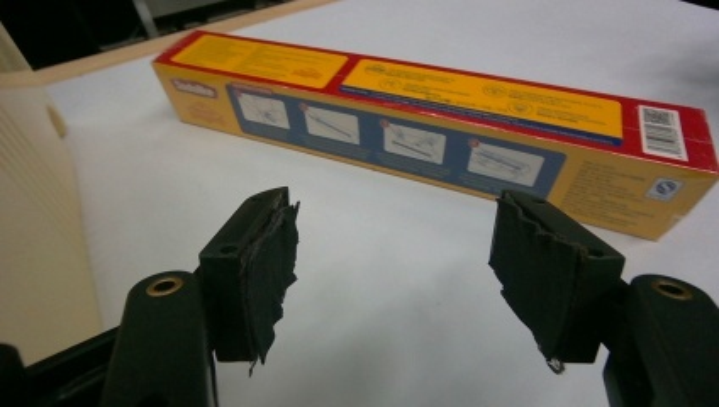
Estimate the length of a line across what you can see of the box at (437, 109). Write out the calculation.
Actual size ≈ 7.1 cm
Edges: (426, 180), (444, 67)
Size in pixels = √((444 − 426)² + (180 − 67)²) = 114 px
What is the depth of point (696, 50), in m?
0.346
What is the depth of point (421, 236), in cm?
21.4
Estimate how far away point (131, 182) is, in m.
0.255
